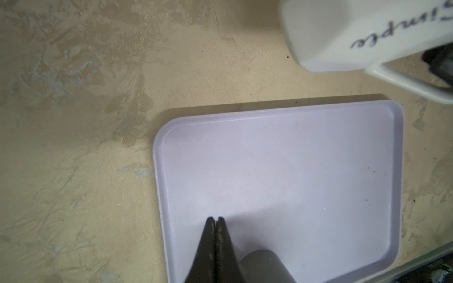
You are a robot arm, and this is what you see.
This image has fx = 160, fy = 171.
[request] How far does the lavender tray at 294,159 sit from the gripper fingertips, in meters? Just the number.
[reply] 0.165
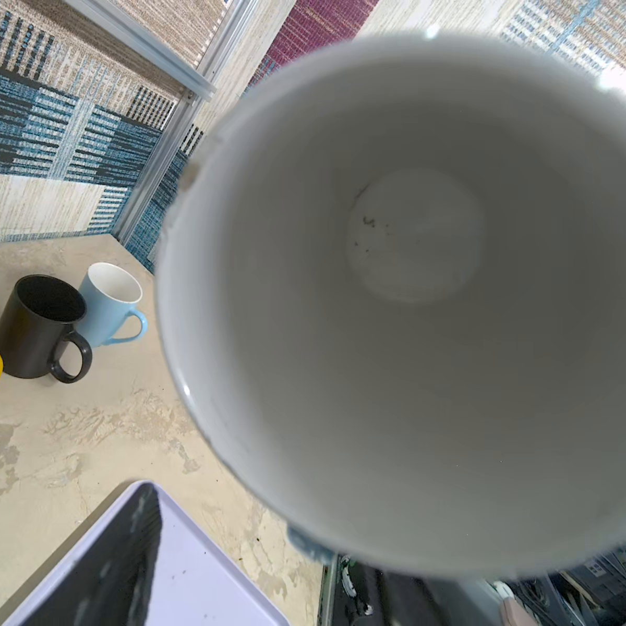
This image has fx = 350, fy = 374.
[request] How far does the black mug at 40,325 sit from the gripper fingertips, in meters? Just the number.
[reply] 0.396
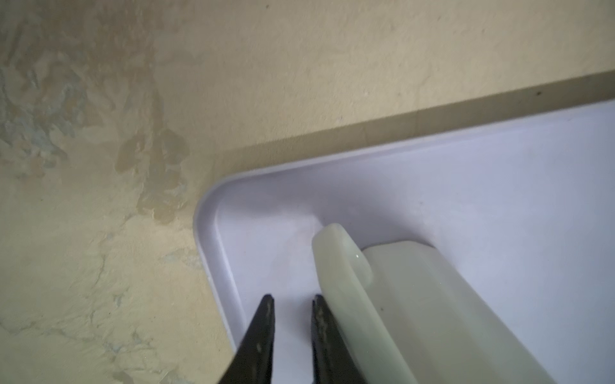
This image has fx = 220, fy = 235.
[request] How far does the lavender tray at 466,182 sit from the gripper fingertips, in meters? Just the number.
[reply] 0.112
